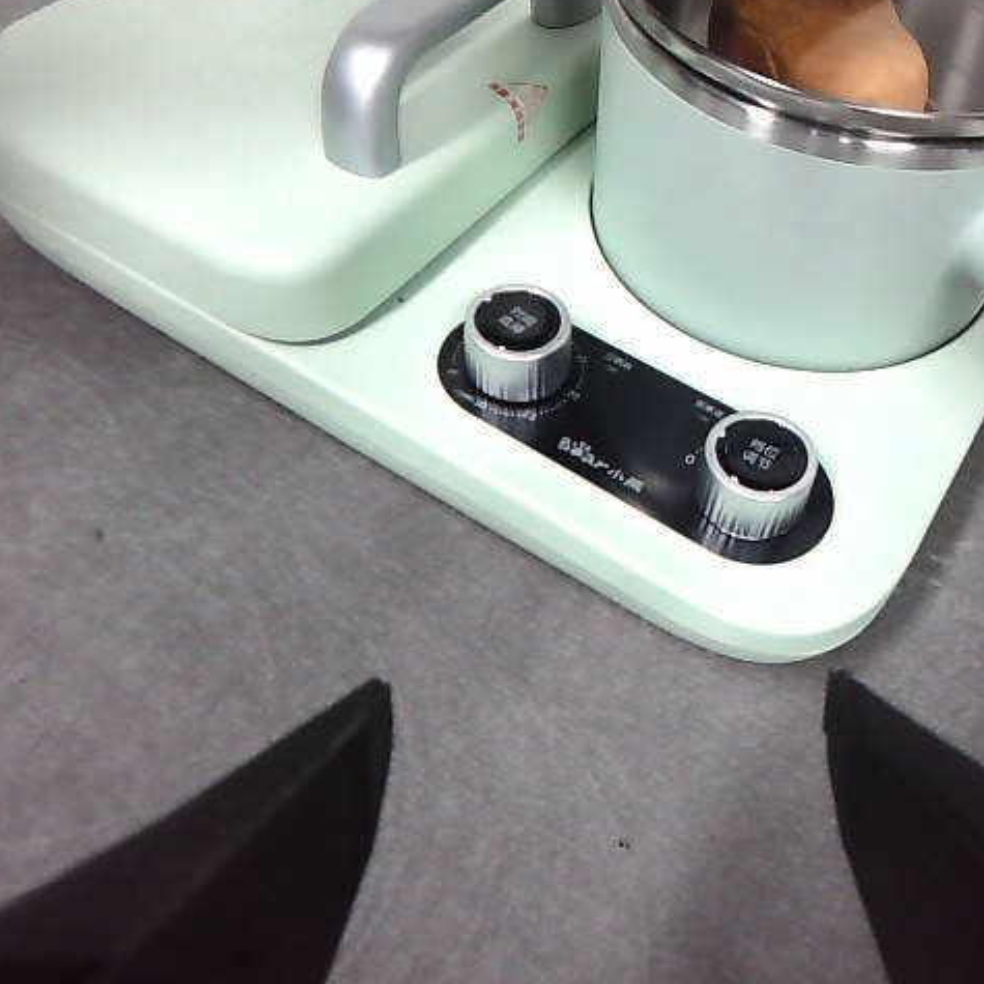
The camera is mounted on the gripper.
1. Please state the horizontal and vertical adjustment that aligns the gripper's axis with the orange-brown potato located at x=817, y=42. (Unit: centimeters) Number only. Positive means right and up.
6.4, 9.4
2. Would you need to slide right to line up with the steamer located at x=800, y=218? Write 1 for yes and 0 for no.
1
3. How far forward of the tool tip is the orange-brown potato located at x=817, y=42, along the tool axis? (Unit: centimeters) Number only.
21.2
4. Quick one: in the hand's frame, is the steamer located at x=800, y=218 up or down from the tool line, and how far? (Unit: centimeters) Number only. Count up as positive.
4.6
